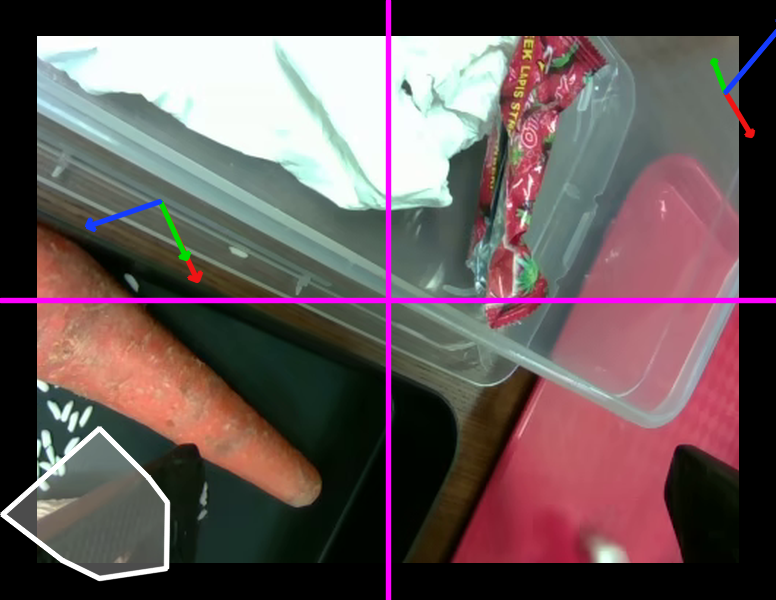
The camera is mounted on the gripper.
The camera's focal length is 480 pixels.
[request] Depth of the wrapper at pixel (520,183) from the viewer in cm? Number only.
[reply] 21.0
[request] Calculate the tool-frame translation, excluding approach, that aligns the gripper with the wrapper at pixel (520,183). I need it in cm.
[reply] 3.6 to the right; 2.6 up
